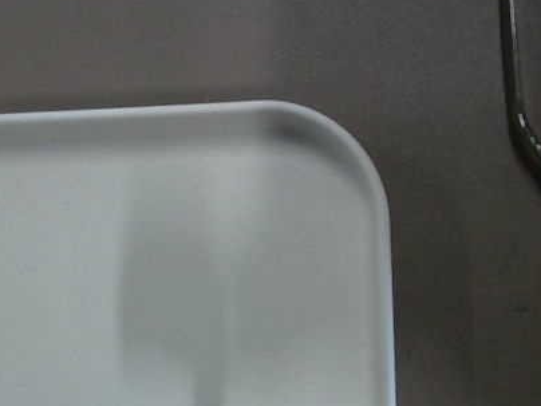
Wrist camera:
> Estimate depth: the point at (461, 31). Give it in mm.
approx. 167mm
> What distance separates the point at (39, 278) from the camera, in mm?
approx. 192mm
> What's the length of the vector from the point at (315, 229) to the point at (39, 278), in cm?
approx. 8.5cm
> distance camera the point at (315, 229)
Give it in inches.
approx. 6.9in
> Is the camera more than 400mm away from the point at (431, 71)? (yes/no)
no
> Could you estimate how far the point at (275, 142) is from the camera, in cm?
approx. 17.8cm
